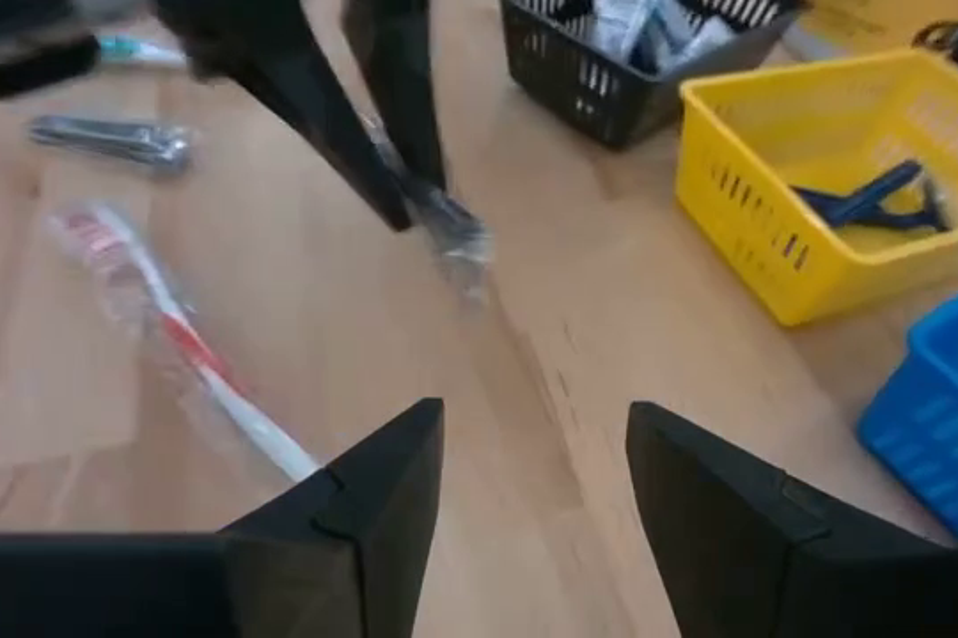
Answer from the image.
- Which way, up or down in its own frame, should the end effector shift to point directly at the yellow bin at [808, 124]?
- up
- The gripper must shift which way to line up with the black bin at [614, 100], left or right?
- right
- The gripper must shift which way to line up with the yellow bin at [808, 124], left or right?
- right
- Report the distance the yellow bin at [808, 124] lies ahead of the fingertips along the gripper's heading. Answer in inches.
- 8.3 in
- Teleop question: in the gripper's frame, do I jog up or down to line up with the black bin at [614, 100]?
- up
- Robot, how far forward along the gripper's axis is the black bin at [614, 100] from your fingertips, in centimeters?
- 20.4 cm
